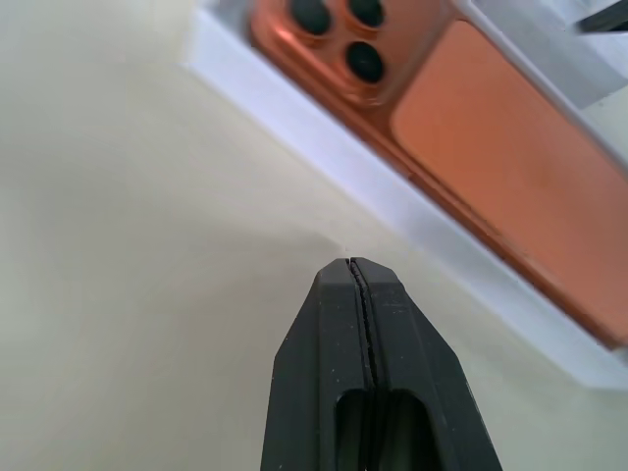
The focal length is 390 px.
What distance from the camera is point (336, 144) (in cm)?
10.6

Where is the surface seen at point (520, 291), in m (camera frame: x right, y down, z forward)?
(0.061, 0.016, 0.114)

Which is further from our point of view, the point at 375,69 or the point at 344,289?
the point at 375,69

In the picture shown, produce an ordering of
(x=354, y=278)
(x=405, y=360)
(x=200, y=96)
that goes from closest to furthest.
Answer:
1. (x=405, y=360)
2. (x=354, y=278)
3. (x=200, y=96)

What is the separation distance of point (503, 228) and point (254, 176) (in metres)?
0.072

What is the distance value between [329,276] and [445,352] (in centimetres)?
2.7

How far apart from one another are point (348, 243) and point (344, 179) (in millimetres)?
19

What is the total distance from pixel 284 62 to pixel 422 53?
1.76 inches

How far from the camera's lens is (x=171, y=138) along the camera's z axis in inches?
3.97

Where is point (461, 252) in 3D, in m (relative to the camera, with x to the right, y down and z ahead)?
(0.043, 0.005, 0.114)

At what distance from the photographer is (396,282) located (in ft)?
0.253

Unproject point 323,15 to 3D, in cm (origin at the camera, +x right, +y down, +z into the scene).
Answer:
(0.2, -5.8, 10.0)

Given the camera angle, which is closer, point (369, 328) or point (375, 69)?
point (369, 328)

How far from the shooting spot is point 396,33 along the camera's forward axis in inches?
4.42

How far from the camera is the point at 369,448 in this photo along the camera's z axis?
0.060 meters

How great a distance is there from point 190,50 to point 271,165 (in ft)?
0.123

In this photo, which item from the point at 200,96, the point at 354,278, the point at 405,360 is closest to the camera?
the point at 405,360

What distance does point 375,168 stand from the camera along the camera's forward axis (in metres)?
0.106

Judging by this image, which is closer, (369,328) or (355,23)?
(369,328)

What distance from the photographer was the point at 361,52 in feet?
0.337

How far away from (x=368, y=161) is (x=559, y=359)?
0.096 meters

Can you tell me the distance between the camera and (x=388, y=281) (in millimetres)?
77

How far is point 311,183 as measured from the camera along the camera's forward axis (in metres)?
0.114
